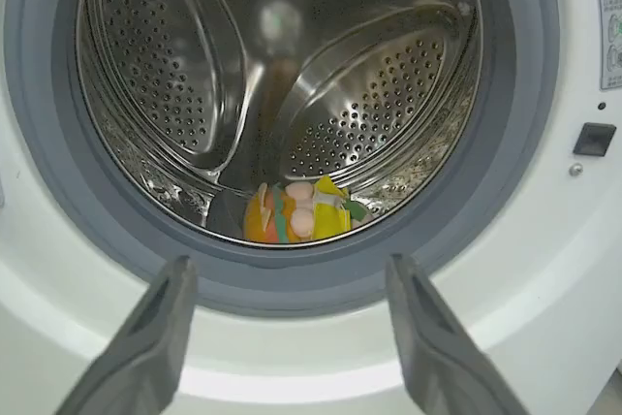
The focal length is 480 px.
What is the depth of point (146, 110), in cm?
63.1
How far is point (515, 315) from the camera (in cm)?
38.0
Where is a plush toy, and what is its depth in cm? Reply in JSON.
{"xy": [301, 211], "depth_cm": 56.6}
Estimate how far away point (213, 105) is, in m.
0.670
